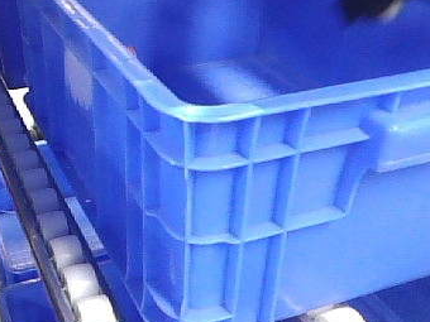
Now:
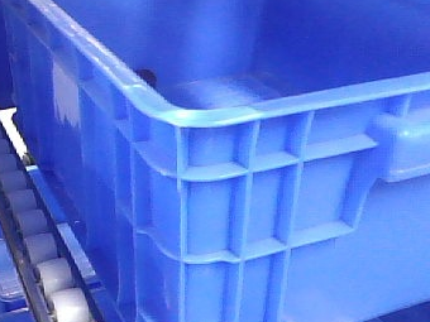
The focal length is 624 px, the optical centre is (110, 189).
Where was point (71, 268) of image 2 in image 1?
[81, 244]
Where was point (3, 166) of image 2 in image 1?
[15, 145]
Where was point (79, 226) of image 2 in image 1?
[89, 205]
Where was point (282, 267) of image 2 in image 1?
[279, 248]
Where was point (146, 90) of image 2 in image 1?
[156, 85]
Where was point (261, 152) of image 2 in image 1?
[261, 144]
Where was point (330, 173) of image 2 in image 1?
[325, 163]
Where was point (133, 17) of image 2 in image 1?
[142, 0]
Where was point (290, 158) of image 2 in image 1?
[288, 150]
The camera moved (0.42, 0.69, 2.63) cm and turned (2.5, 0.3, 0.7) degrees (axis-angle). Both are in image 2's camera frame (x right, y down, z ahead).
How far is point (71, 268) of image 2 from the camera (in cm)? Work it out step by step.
Match in image 1: (81, 244)
Lens distortion: small
Corrected for the turn = (81, 244) rotated by (-2.5, -0.3, -0.7) degrees = (78, 272)
Shift in x = 78 - 71 = 7 px, too small to triangulate
Estimated depth ~ 45.6 cm
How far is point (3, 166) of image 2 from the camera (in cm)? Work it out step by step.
Match in image 1: (15, 145)
Lens distortion: small
Corrected for the turn = (15, 145) rotated by (-2.5, -0.3, -0.7) degrees = (11, 173)
Shift in x = 11 - 3 = 8 px, too small to triangulate
Estimated depth ~ 57.2 cm
